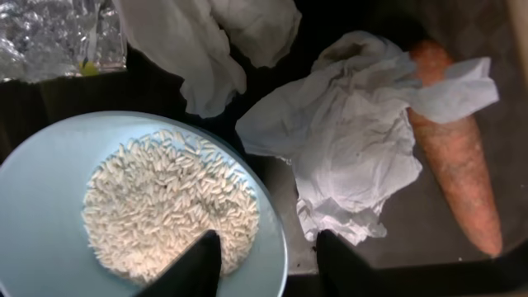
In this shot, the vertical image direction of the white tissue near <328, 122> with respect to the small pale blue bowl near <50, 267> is up.
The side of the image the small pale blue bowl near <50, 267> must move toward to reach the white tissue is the right.
